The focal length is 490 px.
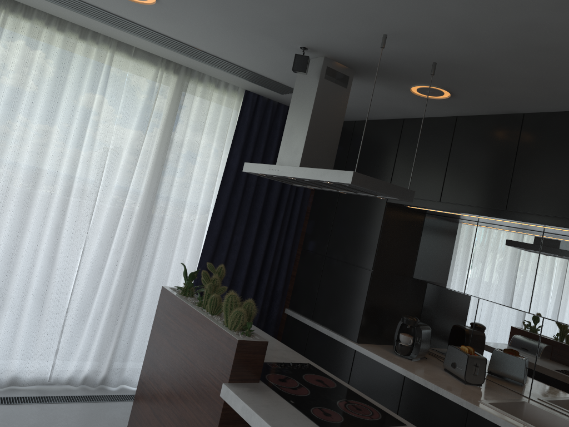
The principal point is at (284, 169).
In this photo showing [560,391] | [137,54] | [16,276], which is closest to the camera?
[560,391]

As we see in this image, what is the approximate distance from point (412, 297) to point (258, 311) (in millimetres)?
1335

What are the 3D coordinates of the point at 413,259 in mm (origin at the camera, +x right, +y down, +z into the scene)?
(1063, 745, 4055)

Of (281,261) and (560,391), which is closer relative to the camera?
(560,391)

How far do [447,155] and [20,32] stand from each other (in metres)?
3.07

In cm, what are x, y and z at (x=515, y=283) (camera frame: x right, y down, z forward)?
(158, 78, 336)

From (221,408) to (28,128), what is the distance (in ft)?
7.48

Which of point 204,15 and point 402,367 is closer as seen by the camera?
point 204,15

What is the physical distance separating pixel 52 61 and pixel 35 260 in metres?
1.39

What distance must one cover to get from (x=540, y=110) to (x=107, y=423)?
11.1ft

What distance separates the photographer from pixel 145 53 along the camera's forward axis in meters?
3.78

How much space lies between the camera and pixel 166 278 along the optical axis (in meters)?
3.93

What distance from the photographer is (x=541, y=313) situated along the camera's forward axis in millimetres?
3177

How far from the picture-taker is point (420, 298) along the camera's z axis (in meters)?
4.13

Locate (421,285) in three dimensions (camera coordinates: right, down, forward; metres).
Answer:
(1.15, 0.97, 4.13)

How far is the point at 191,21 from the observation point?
2.83 metres

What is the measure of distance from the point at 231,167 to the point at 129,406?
6.41 feet

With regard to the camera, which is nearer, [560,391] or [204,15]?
[204,15]

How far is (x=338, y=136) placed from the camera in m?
2.98

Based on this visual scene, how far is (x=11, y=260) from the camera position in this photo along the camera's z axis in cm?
331

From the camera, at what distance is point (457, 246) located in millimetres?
3794

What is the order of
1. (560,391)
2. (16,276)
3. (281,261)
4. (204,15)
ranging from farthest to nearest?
(281,261), (16,276), (560,391), (204,15)

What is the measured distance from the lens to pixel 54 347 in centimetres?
353
